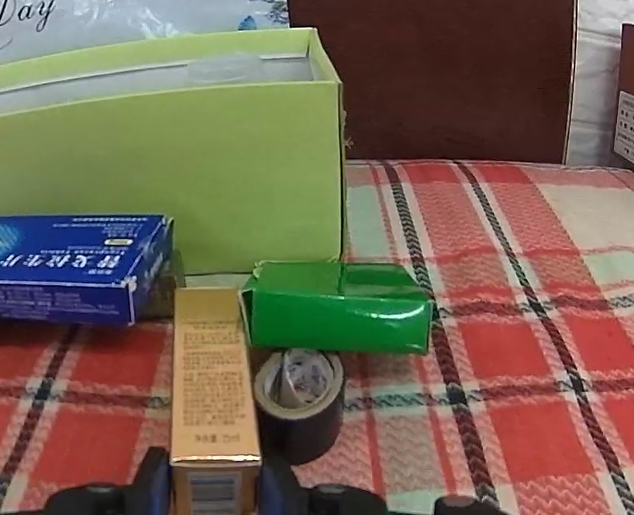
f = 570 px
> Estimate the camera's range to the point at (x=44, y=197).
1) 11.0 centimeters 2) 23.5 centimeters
2) 23.5 centimeters
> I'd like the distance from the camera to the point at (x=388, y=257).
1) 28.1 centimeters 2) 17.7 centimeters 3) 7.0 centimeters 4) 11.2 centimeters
1) 28.1 centimeters
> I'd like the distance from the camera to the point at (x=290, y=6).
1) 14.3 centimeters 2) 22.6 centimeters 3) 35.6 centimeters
3) 35.6 centimeters
